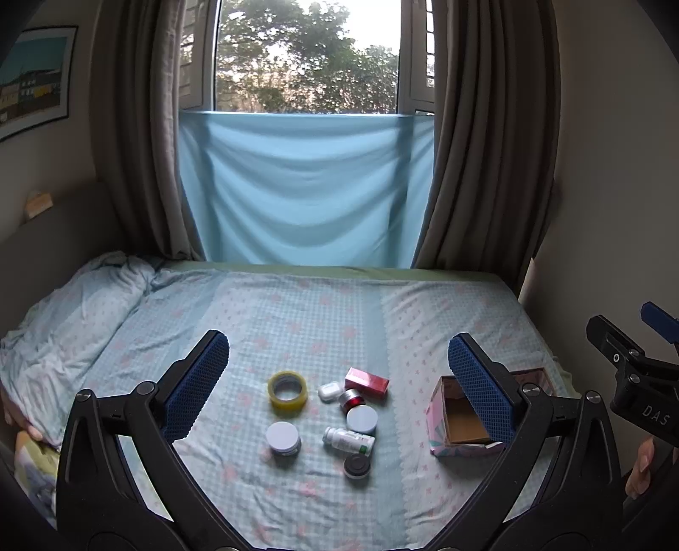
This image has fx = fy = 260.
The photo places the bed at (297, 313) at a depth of 888 millimetres.
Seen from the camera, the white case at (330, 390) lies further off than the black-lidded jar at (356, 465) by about 200 millimetres.
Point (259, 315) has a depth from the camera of 865 millimetres.
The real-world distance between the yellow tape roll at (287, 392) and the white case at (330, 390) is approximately 113 millimetres.
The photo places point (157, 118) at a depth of 811 millimetres.
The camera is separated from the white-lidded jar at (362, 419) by 517 millimetres.
